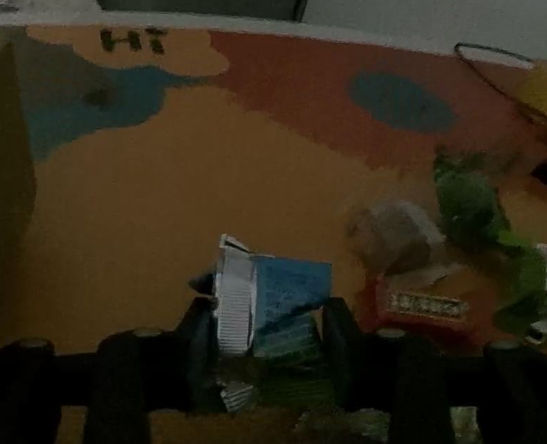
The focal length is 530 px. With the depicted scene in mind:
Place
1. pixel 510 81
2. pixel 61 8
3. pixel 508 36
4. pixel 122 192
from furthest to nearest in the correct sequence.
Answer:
pixel 508 36 → pixel 61 8 → pixel 510 81 → pixel 122 192

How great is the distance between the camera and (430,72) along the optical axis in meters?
0.47

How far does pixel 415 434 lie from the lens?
2.72 inches

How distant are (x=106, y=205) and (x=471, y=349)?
0.19 metres

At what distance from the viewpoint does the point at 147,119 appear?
0.31 meters

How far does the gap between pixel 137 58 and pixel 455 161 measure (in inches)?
9.45

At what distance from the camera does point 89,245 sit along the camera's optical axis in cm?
22.8

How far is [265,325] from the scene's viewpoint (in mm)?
143

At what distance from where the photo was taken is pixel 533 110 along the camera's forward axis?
1.445 ft

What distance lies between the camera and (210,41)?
1.324ft

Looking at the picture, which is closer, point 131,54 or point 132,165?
point 132,165

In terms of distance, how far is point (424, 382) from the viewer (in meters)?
0.09

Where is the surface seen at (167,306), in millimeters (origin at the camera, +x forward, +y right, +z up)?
(216, -44, -36)

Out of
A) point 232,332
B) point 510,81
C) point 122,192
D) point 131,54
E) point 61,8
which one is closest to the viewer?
point 232,332

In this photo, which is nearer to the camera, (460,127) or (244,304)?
(244,304)

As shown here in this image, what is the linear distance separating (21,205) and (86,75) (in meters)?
0.18

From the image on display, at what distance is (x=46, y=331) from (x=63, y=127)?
0.460 ft

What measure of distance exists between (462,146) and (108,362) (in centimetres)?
34.0

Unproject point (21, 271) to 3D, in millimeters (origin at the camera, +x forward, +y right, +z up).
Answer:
(208, -108, -23)

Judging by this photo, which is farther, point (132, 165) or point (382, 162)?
point (382, 162)

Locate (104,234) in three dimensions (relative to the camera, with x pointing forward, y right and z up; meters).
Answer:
(0.235, -0.078, -0.006)

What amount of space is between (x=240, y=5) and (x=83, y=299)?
185.7 cm

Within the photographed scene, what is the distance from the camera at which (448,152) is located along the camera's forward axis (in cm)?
36.3
